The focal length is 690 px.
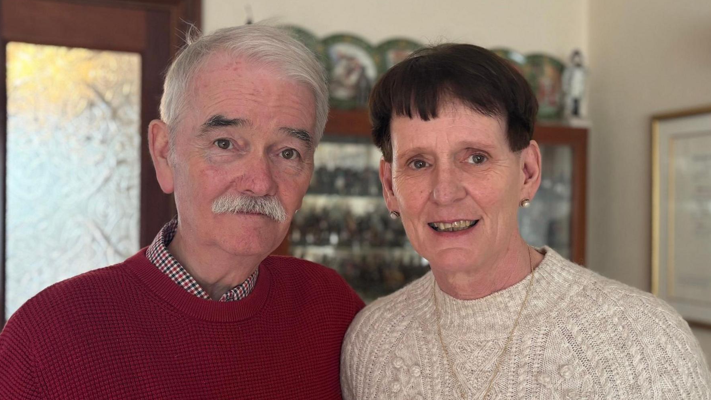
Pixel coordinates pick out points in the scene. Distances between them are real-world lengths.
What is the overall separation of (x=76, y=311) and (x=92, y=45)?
219 cm

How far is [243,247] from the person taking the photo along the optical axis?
56.2 inches

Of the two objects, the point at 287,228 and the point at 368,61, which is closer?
the point at 287,228

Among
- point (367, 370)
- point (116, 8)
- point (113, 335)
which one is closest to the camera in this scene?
point (113, 335)

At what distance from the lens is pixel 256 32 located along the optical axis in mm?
1482

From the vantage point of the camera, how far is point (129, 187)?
10.8 feet

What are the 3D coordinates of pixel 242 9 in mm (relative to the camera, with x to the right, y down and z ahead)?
(-544, -919, 3332)

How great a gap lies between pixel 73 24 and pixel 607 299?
2.71 meters

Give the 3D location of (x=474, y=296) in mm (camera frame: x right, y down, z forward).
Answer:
(246, 199, 1444)

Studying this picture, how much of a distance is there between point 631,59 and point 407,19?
46.9 inches

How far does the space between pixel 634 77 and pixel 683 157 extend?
22.6 inches

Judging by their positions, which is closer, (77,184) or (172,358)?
(172,358)

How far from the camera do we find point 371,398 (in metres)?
1.54

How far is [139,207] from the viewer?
10.8 ft

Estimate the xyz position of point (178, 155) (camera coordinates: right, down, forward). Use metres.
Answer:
(-0.38, -0.10, 1.49)

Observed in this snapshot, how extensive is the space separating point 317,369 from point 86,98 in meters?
2.23

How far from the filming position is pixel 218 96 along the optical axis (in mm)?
1434

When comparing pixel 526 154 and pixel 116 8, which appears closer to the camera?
pixel 526 154

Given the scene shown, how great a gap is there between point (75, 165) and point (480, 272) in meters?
2.40

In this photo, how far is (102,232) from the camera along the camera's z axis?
3252 mm

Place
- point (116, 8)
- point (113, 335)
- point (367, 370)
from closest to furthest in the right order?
1. point (113, 335)
2. point (367, 370)
3. point (116, 8)

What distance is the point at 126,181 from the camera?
3296 millimetres

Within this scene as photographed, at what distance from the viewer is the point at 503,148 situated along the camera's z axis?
1345mm
